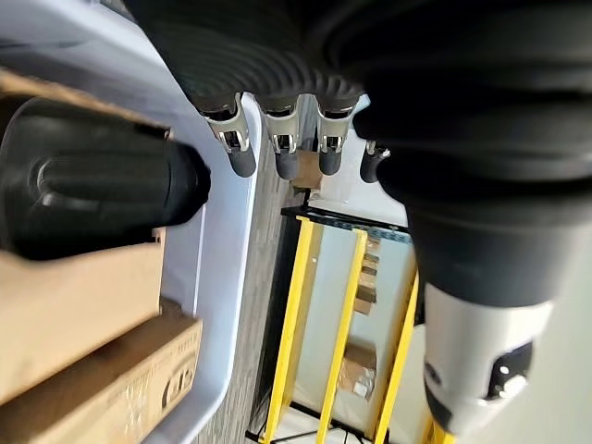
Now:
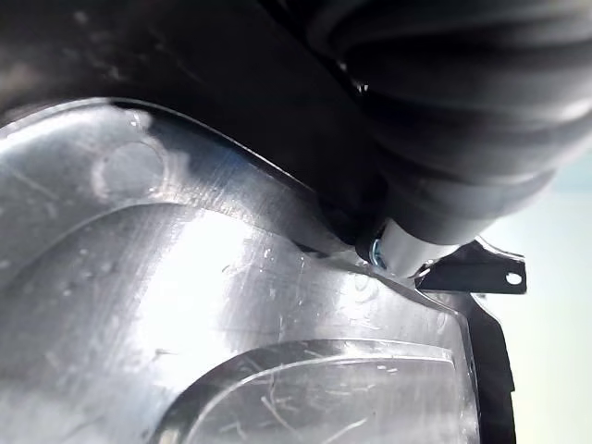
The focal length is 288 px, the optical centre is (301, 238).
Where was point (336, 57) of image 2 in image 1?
moved
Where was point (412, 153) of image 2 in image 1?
moved
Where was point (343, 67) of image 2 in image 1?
moved
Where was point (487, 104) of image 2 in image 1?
moved
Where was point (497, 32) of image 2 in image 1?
on the gripper
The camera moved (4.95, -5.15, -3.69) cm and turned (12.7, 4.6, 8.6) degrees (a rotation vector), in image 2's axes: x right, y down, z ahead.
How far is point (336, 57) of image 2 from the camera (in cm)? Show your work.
Match in image 1: it moved, so can't triangulate
Estimated depth ≈ 9.3 cm
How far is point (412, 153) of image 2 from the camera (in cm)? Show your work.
Match in image 1: it moved, so can't triangulate
Estimated depth ≈ 9.4 cm
